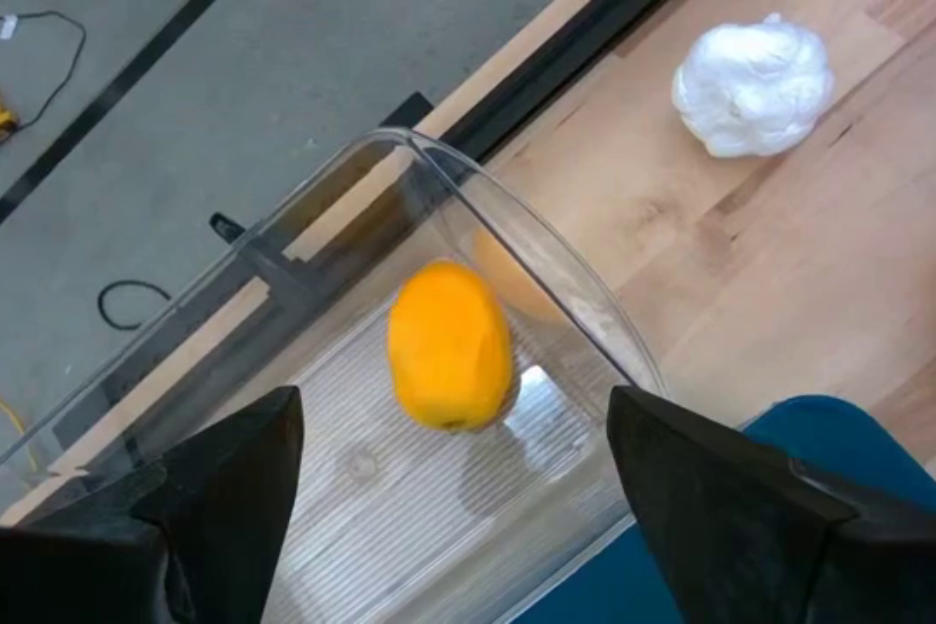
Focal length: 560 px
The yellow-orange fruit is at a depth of 22.8 centimetres.
